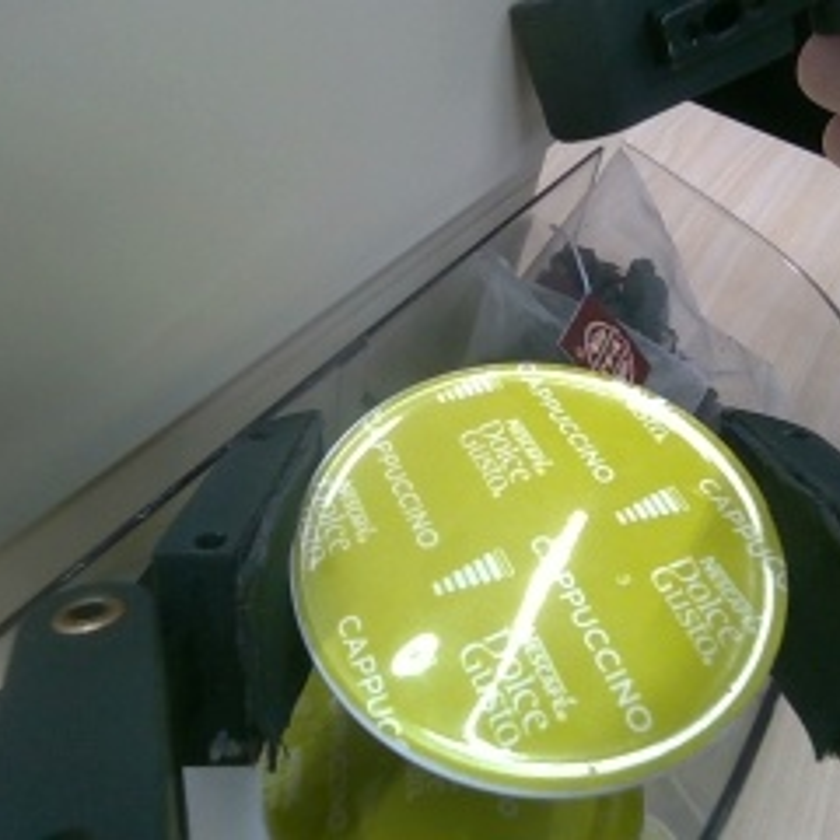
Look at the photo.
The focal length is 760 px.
the lid at column 544, row 589 aperture needed: 4.8 cm
